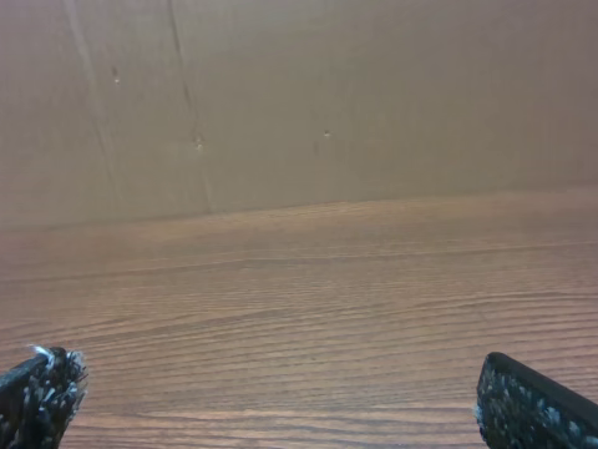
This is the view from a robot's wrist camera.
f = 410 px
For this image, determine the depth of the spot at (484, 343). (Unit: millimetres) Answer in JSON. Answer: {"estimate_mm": 338}
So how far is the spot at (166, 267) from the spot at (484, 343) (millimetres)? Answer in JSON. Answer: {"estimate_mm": 361}
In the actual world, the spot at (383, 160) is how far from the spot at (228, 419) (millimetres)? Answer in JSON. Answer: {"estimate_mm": 423}
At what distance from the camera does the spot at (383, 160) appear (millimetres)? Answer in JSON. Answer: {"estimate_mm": 598}
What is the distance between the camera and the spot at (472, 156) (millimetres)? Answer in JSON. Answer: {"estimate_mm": 592}
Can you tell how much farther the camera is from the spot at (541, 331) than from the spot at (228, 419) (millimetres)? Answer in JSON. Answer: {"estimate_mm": 50}
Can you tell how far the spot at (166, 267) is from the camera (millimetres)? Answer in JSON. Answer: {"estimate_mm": 502}
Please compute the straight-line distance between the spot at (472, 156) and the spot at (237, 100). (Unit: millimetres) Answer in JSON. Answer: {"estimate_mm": 347}
